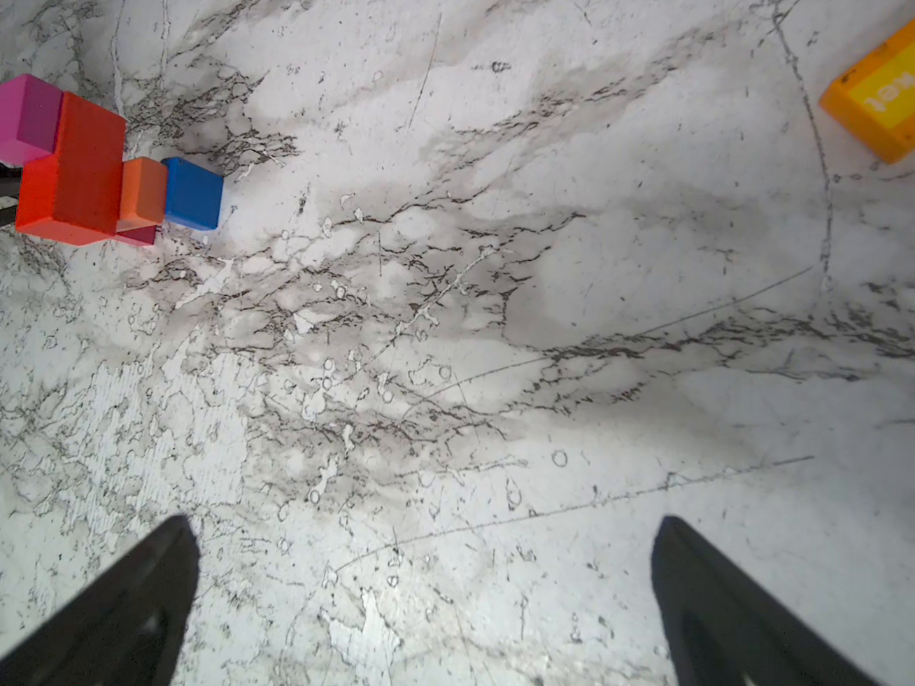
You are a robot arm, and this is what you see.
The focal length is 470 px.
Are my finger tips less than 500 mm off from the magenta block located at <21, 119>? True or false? true
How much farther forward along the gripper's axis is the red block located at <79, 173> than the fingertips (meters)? 0.156 m or so.
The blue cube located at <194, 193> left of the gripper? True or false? true
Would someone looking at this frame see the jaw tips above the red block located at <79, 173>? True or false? False.
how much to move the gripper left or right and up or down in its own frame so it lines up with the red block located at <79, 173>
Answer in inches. You'd move 6.3 in left and 1.2 in up.
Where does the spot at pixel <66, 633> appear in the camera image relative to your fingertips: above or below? The spot at pixel <66, 633> appears below the fingertips in the camera image.
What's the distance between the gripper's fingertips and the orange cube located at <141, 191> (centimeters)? 21.6 cm away.
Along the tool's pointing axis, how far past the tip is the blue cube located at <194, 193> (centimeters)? That'd be 18.7 cm.
